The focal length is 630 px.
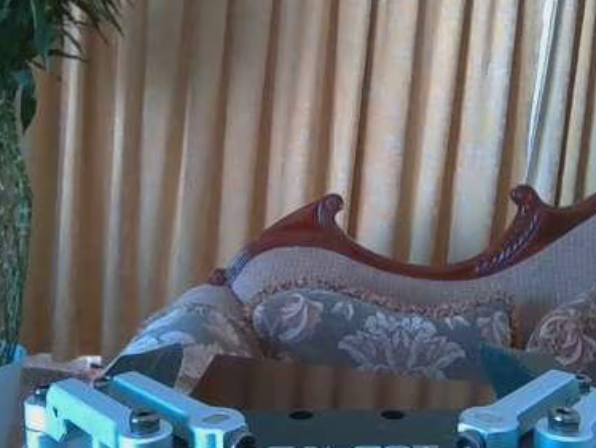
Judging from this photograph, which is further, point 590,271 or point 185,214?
point 185,214

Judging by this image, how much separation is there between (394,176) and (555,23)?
31.53 inches

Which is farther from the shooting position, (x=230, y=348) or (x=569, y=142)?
(x=569, y=142)

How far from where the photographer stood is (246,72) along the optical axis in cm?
236.9

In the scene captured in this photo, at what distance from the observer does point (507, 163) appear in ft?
7.609

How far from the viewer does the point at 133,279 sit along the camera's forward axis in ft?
8.167

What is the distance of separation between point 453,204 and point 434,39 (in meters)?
0.620

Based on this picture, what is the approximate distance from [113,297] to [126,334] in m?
0.154

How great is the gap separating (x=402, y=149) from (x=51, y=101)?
1.358 m

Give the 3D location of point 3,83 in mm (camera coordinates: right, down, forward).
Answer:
(-827, -395, 1753)

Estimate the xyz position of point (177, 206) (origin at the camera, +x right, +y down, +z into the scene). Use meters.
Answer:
(-0.473, -0.069, 2.476)

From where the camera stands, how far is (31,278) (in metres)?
2.486

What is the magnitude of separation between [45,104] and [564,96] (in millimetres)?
1955

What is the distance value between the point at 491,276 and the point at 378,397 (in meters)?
1.284

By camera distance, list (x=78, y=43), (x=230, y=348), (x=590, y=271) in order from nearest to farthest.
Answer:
(x=230, y=348) → (x=590, y=271) → (x=78, y=43)

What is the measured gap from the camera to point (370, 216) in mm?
2392

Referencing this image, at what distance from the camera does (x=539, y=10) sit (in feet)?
7.373

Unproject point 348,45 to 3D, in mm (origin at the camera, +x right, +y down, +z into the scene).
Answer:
(187, -664, 2319)

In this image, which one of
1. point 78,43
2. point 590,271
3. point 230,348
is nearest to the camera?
point 230,348

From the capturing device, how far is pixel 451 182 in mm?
2371

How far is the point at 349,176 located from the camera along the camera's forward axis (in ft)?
7.793

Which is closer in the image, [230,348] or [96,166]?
[230,348]

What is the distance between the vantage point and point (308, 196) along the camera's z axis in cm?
240.4
